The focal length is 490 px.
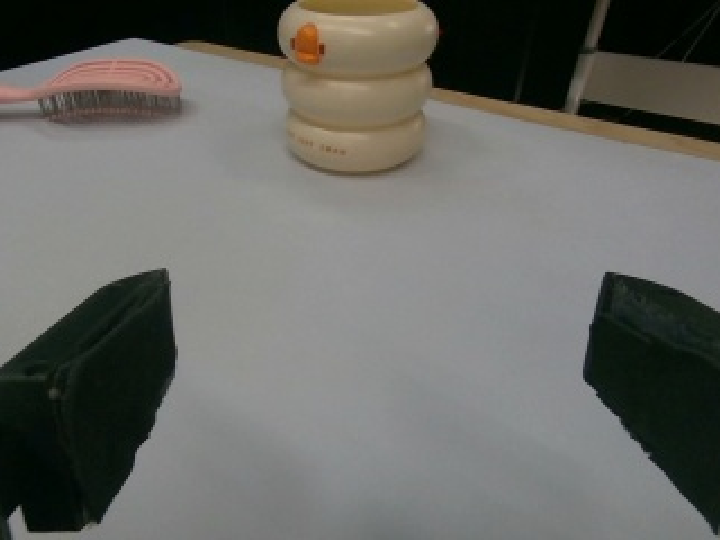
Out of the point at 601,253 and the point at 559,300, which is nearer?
the point at 559,300

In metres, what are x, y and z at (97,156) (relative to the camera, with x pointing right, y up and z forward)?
(-0.196, 0.085, 0.352)

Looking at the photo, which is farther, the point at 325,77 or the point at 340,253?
the point at 325,77

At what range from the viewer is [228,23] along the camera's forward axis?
143.6 cm

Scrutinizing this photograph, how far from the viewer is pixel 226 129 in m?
0.396

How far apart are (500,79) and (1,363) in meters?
1.765

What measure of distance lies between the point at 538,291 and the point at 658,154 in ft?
0.694

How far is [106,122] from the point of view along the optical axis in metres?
0.405

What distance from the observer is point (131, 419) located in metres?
0.073

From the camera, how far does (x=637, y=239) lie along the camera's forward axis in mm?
284

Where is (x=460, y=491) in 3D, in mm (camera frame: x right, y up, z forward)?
(33, -73, 163)

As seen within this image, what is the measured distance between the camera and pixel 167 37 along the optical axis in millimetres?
1441

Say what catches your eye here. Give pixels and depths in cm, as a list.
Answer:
- holder [358,84]: 29.7 cm
- hairbrush [43,88]: 38.3 cm

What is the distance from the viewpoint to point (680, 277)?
0.842 feet

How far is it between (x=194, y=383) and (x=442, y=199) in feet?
0.630

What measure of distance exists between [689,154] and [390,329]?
30.6cm

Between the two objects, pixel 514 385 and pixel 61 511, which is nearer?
pixel 61 511

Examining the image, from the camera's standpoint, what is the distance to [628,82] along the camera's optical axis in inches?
60.56
